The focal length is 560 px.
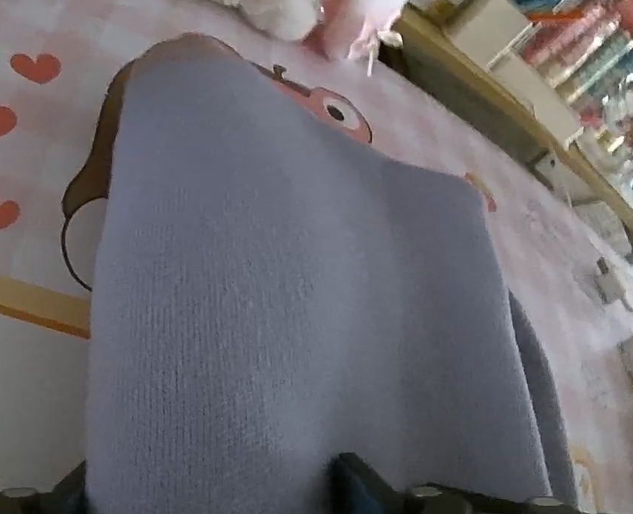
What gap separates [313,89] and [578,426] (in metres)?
0.290

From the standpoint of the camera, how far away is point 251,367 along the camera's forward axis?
0.130 metres

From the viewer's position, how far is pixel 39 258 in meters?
0.177

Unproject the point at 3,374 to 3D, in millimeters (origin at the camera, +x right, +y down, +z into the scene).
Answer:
(-95, 34, 147)

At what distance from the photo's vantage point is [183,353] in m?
0.126

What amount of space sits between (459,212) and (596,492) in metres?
0.235

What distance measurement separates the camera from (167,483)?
0.348 ft

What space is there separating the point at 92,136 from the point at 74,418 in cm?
12.5

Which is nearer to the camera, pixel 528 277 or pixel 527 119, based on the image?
pixel 528 277

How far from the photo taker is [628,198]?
0.642 meters

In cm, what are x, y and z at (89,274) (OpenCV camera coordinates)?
(-8.0, 0.5, 18.6)

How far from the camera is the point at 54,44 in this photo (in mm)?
242

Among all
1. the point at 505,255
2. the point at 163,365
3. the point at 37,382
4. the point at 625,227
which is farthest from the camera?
the point at 625,227

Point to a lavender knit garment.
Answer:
(284,295)

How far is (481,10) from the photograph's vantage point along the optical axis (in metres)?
0.476

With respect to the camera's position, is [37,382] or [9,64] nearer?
[37,382]

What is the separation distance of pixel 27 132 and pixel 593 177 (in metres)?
0.593

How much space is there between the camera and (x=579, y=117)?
55.2cm
